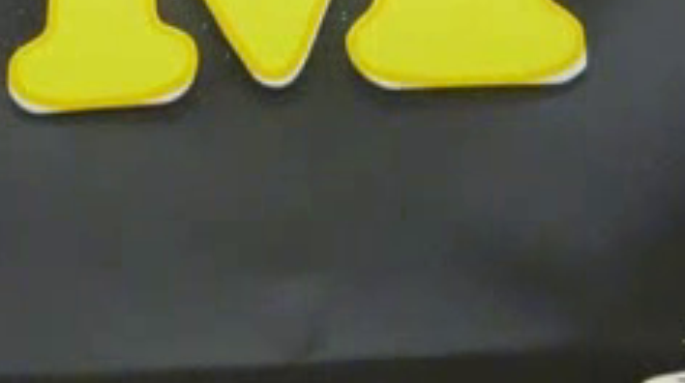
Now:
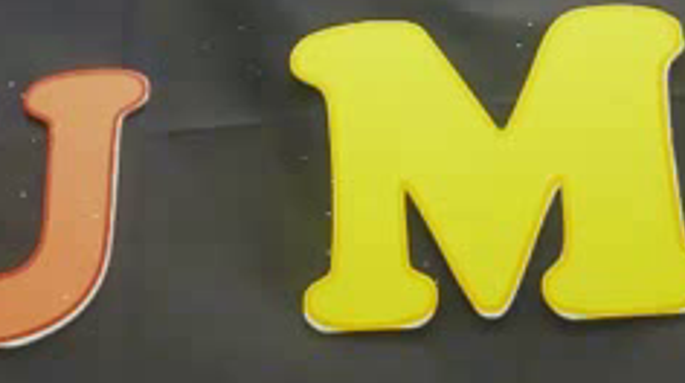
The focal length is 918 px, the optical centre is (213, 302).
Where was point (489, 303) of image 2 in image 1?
[272, 67]
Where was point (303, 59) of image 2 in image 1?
out of view
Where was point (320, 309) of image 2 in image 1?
[31, 80]
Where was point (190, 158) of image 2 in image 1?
out of view
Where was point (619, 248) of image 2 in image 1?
out of view
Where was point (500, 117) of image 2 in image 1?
out of view
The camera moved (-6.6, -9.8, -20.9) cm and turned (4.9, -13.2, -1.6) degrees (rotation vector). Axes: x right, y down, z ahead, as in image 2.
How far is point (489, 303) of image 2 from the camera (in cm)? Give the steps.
Same point in image 1: (272, 67)
Lens distortion: too large to triangulate
Depth ≈ 66.9 cm
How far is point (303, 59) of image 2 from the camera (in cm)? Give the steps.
Same point in image 1: out of view, so can't triangulate
Depth ≈ 72.1 cm
